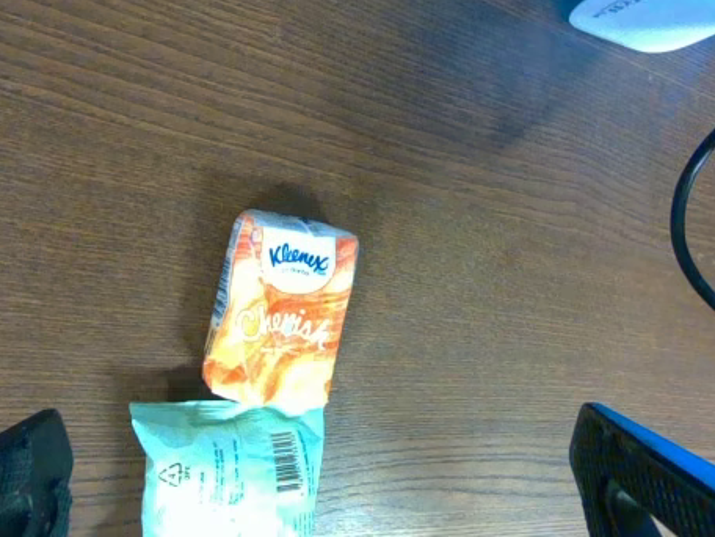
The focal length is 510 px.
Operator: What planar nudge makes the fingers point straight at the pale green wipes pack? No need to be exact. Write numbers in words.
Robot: Four centimetres left, nine centimetres down
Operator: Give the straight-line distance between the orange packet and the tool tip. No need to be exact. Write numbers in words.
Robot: Twelve centimetres
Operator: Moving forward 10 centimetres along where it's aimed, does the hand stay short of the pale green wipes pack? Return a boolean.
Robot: False
